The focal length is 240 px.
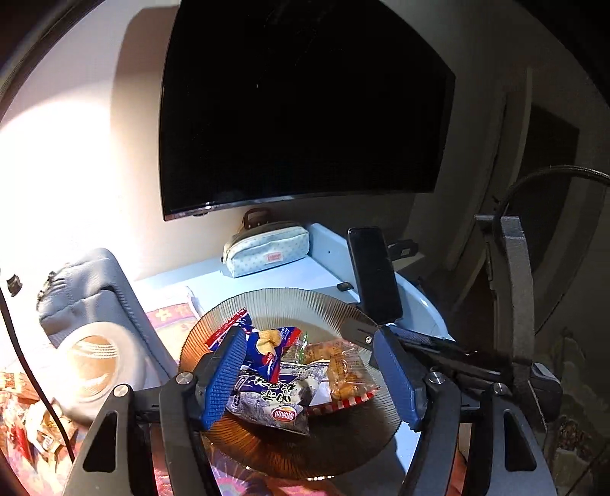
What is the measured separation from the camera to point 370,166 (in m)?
0.529

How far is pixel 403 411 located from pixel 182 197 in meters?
0.363

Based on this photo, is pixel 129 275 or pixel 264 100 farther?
pixel 129 275

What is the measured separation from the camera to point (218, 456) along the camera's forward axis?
7.50 inches

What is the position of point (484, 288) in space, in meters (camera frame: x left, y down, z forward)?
(-1.219, 0.124, 1.262)

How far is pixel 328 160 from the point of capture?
0.445 m

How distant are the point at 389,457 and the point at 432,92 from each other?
0.920m

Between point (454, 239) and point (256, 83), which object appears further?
point (454, 239)

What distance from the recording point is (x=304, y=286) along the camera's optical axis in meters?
0.481

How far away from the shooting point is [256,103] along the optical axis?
29.0 cm

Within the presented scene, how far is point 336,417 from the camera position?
243mm

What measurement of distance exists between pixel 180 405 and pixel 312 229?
51.5 cm

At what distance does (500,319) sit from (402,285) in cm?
30.9

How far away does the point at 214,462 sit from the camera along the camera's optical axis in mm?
183

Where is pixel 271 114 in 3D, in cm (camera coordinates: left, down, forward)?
(5.7, -25.1, 31.7)

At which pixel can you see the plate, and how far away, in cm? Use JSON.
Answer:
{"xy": [290, 301], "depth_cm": 35.8}

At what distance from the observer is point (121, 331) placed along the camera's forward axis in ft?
0.320

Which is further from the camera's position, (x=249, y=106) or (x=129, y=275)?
(x=129, y=275)
